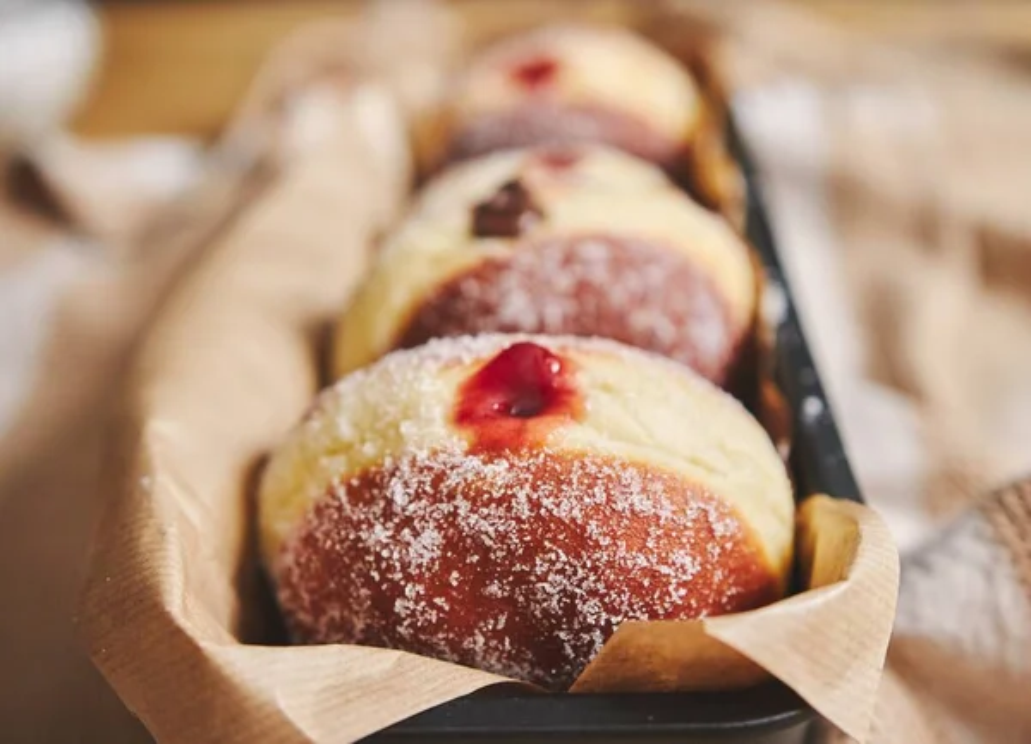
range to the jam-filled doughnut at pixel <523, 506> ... 27.6 cm.
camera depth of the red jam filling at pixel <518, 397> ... 29.1 cm.
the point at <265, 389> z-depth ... 35.9 cm.
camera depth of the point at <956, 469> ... 39.6 cm.
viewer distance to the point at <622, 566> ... 27.5 cm.
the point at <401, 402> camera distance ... 29.8 cm.
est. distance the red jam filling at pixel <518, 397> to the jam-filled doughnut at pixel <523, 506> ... 2.2 cm.
